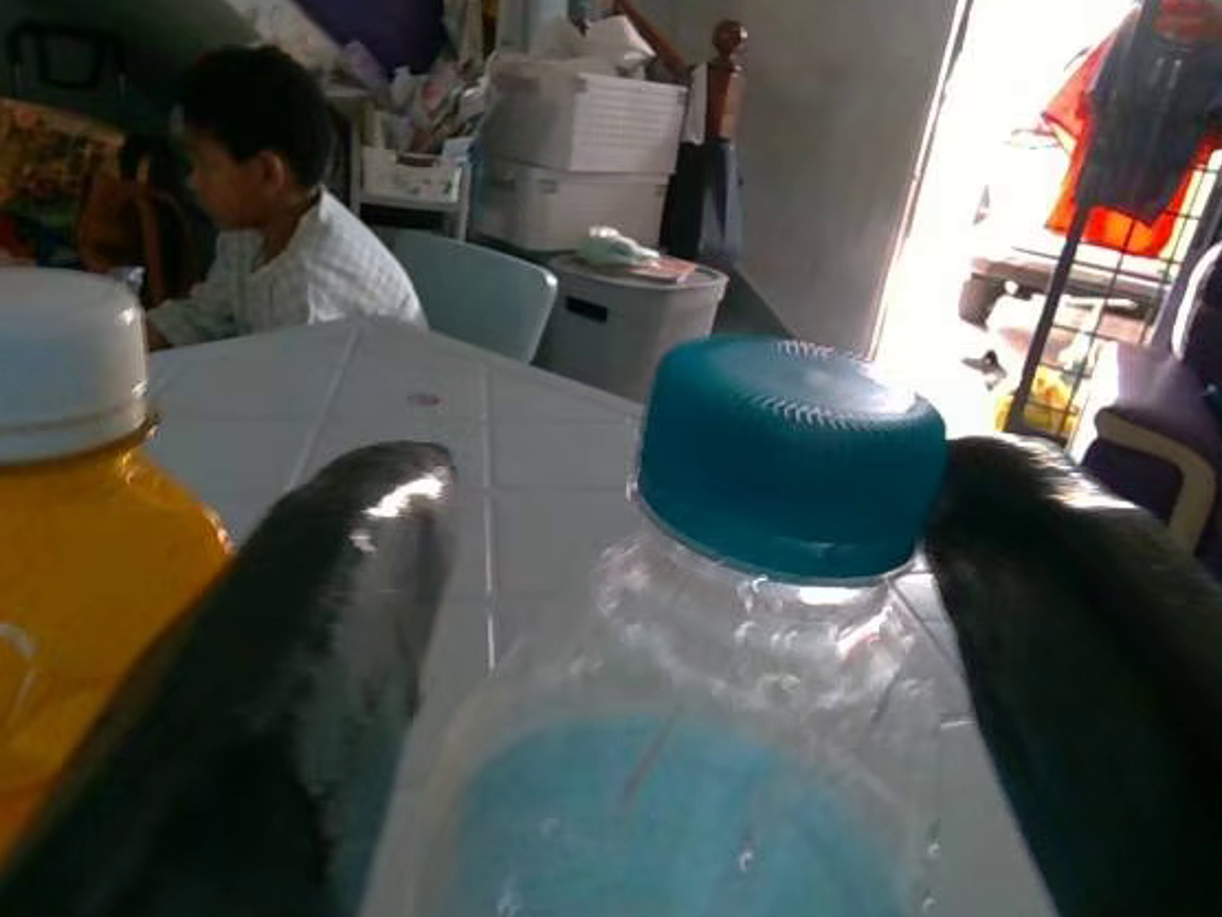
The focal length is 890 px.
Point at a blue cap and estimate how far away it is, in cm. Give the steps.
Position in the image: (792, 465)
Endpoints: (647, 427), (936, 494)
Span in the image = √((936 - 647)² + (494 - 427)²) = 297 px
Physical span ≈ 3.0 cm
Depth = focal length × physical span / span in the image = 890 × 3.0 / 297 = 9.0 cm
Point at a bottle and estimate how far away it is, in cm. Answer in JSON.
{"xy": [64, 550], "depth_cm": 12.8}
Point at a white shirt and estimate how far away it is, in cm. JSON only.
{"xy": [332, 271], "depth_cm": 118.5}
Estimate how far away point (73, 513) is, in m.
0.130
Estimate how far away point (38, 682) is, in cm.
12.5
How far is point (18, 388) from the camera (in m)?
0.123
